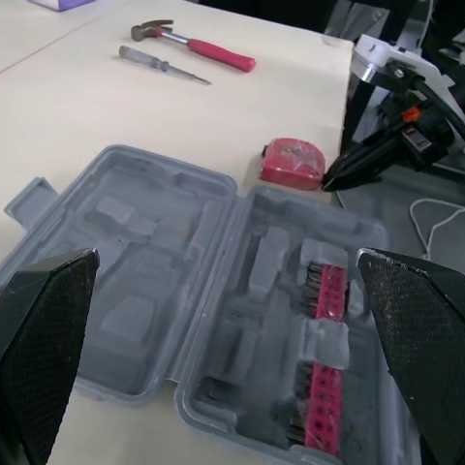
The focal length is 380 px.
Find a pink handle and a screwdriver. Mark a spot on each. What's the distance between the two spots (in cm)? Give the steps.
Pink handle: at (241, 62), depth: about 50.7 cm
Screwdriver: at (127, 52), depth: about 48.3 cm
Gap across the image: about 14.9 cm
Depth gap = 50.7 - 48.3 = 2.4 cm
Distance = sqrt(gap across the image^2 + depth gap^2) = sqrt(14.9^2 + 2.4^2) = 15.1 cm
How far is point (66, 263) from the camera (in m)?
0.08
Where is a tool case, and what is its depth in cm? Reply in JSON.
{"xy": [204, 278], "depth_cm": 24.8}
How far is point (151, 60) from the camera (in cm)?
47.7
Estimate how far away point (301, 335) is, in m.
0.23
